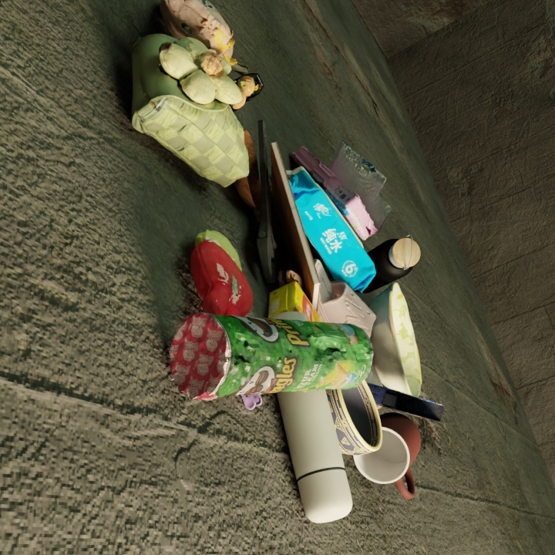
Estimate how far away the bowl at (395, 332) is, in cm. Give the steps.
Opposite edges: (393, 282), (403, 393)
Actual size across the view: about 17.8 cm
Apparent size = sqrt((403 - 393)^2 + (393 - 282)^2) = 111 px
Focal length: about 710 px
Distance = focal length * actual size / apparent size = 710 * 17.8 / 111 = 113.9 cm
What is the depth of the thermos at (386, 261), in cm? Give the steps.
Opposite edges: (359, 291), (420, 258)
Actual size across the view: about 10.9 cm
Apparent size = sqrt((420 - 359)^2 + (291 - 258)^2) = 69 px
Distance = focal length * actual size / apparent size = 710 * 10.9 / 69 = 112.2 cm
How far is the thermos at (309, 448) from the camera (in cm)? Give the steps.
Opposite edges: (298, 391), (331, 522)
Actual size across the view: about 14.5 cm
Apparent size = sqrt((331 - 298)^2 + (522 - 391)^2) = 135 px
Distance = focal length * actual size / apparent size = 710 * 14.5 / 135 = 76.3 cm
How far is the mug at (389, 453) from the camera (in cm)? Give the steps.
Opposite edges: (402, 414), (403, 497)
Actual size across the view: about 10.8 cm
Apparent size = sqrt((403 - 402)^2 + (497 - 414)^2) = 83 px
Distance = focal length * actual size / apparent size = 710 * 10.8 / 83 = 92.4 cm
